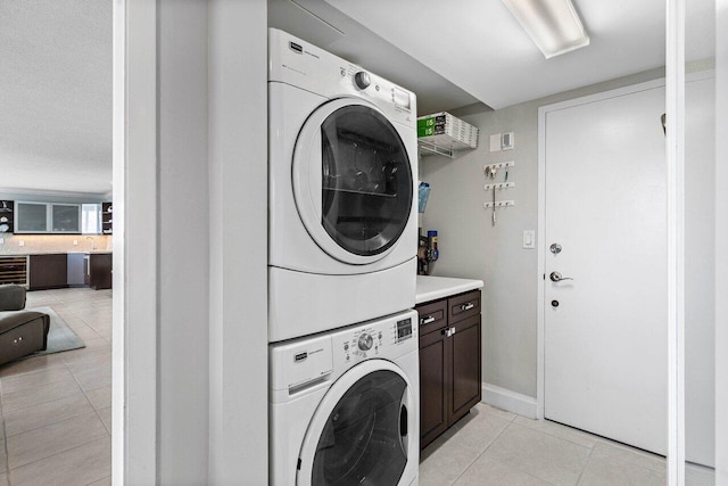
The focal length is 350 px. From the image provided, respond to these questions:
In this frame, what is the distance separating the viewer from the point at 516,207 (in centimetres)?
259

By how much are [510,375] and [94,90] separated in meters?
3.92

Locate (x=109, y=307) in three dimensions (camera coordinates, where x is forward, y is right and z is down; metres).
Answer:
(6.12, -4.46, 1.14)

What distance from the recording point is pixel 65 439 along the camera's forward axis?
214 cm

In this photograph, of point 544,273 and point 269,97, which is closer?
point 269,97

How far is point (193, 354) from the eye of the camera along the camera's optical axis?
109cm

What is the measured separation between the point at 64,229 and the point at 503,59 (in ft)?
35.5

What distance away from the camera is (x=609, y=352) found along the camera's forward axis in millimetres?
2229

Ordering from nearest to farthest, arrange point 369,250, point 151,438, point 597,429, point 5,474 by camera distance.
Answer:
1. point 151,438
2. point 369,250
3. point 5,474
4. point 597,429

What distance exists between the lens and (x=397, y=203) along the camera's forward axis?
1.54 metres

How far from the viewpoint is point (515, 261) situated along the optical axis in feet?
8.56

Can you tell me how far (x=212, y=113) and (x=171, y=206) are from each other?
1.03 feet

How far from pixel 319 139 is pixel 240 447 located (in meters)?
1.01

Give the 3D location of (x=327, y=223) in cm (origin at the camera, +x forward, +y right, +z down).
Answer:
(124, -13, -7)

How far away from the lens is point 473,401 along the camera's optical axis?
7.90 feet

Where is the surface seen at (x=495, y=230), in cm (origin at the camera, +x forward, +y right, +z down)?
(270, 102, -10)

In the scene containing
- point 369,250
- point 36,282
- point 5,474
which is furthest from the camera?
point 36,282

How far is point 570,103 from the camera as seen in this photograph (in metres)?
2.38

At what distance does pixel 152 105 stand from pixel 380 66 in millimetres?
1524

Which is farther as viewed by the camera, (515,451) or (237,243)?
(515,451)

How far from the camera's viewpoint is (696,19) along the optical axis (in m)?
0.39

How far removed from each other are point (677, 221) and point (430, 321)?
1608 millimetres

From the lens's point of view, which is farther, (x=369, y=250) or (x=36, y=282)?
(x=36, y=282)
